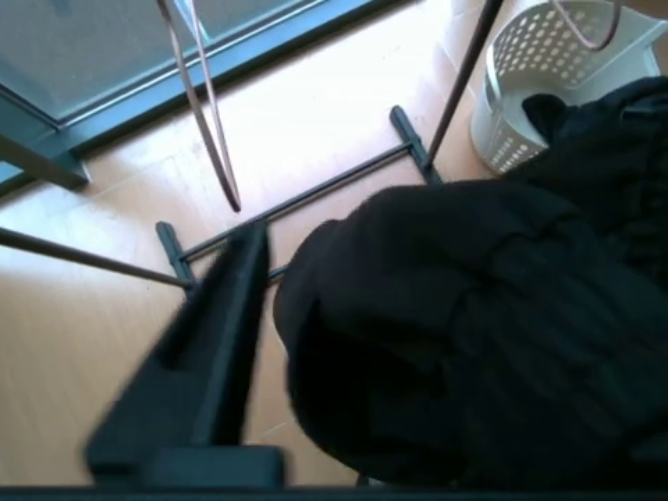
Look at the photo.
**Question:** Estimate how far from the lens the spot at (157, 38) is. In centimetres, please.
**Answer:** 115.3 cm.

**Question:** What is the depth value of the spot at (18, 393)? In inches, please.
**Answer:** 48.4 in.

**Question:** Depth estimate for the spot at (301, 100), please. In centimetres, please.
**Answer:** 130.6 cm.

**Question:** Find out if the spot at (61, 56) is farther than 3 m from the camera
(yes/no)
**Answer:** No.

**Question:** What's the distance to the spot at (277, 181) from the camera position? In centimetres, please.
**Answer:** 128.3 cm.

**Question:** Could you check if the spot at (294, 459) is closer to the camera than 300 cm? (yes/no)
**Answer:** Yes.

